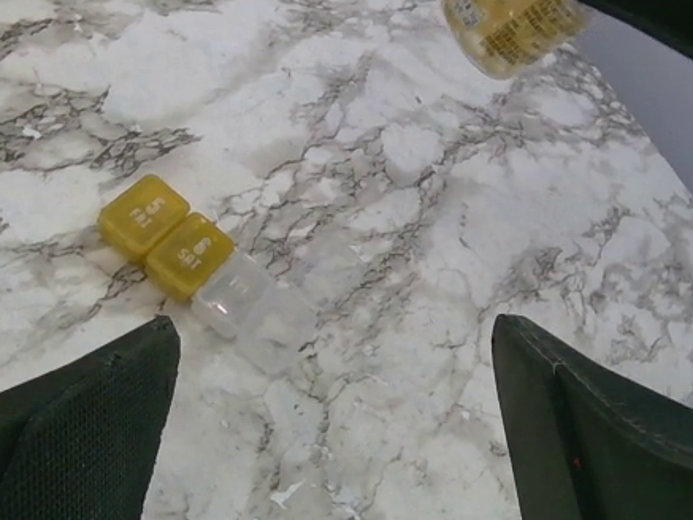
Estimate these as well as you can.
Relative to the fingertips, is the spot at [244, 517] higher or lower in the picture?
lower
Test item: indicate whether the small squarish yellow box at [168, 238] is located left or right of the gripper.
left
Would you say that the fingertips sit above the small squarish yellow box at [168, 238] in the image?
no
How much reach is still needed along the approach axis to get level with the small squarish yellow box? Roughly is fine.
approx. 5 inches
